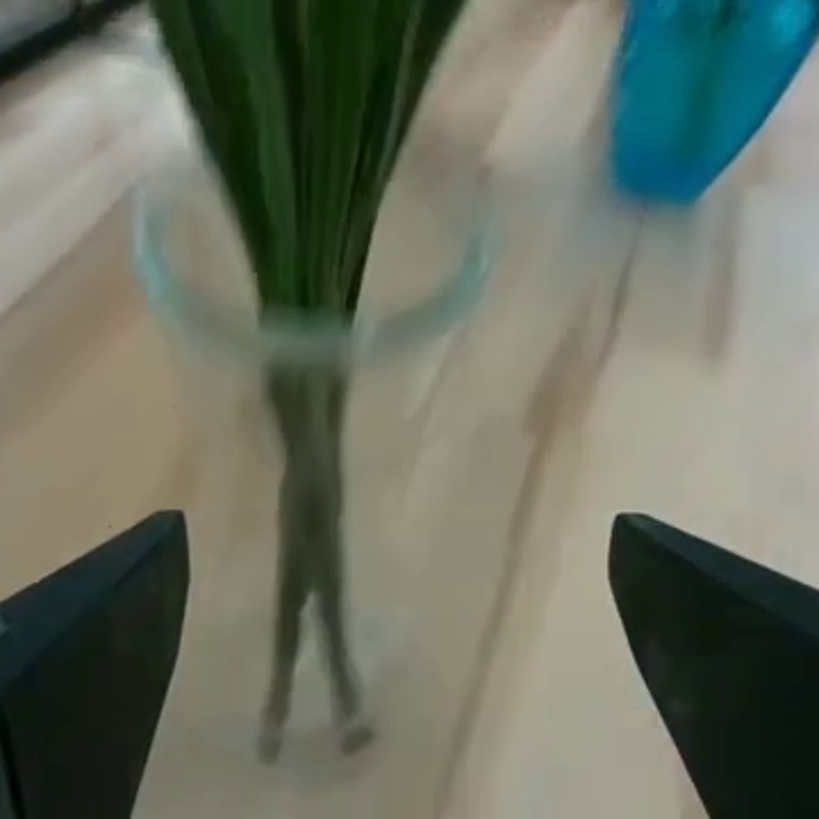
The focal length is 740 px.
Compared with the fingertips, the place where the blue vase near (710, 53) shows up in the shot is higher.
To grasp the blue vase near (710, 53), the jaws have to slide right.
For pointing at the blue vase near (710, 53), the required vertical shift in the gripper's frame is up.
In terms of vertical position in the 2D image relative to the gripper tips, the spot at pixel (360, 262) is further up.
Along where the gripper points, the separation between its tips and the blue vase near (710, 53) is 11.0 inches.
